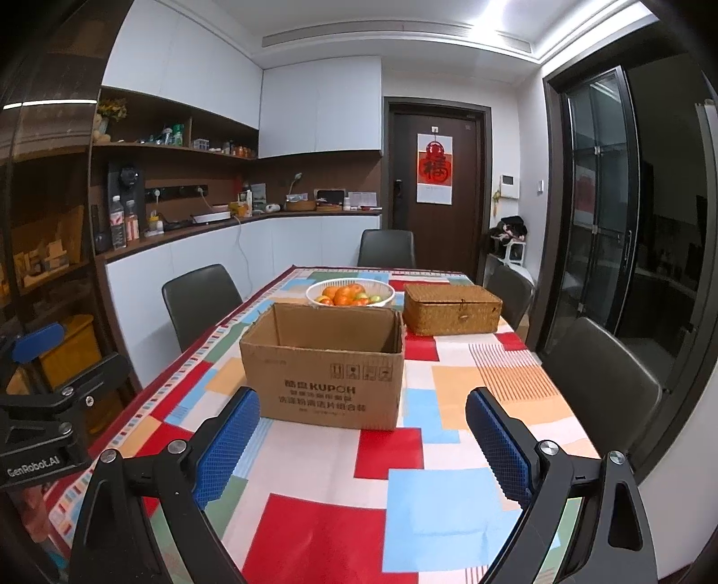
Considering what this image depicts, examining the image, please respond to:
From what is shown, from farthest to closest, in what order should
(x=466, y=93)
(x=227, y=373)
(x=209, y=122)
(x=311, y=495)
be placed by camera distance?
(x=466, y=93) → (x=209, y=122) → (x=227, y=373) → (x=311, y=495)

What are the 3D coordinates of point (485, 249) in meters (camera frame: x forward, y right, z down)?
(2.313, 1.118, -0.545)

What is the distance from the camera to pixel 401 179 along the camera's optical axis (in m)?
2.337

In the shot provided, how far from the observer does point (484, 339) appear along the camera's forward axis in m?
0.682

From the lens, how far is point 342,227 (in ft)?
6.894

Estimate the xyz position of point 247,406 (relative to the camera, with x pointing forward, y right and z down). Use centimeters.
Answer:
(10.3, -4.8, 4.0)

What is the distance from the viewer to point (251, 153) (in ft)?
6.571

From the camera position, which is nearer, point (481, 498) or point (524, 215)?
point (481, 498)

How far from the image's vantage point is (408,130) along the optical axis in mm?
2149

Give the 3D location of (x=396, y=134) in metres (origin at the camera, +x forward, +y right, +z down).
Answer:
(2.176, 0.308, -1.616)

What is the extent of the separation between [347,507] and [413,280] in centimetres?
101.1

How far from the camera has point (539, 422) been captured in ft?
1.273

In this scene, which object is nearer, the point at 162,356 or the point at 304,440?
the point at 304,440

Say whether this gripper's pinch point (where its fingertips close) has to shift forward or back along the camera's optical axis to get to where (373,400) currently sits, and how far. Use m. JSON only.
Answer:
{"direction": "forward", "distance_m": 0.246}

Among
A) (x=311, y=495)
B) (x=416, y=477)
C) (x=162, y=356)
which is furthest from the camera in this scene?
(x=162, y=356)

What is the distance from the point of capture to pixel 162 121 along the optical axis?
1.043 meters

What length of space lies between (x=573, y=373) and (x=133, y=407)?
3.214 ft

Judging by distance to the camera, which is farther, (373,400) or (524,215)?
(524,215)

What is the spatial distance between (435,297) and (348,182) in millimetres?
1876

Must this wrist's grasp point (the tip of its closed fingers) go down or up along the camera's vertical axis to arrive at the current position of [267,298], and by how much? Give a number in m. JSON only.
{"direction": "up", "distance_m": 0.074}

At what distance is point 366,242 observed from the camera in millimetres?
1875

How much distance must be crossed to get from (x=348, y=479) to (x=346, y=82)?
2.386 meters

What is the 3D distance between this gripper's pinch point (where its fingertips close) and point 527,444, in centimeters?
7.9

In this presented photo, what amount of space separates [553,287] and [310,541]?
2133mm

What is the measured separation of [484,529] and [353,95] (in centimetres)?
240.2

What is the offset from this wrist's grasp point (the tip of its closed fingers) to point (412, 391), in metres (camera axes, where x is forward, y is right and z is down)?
(0.369, 0.092, 0.117)

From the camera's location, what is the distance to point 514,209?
2.134 metres
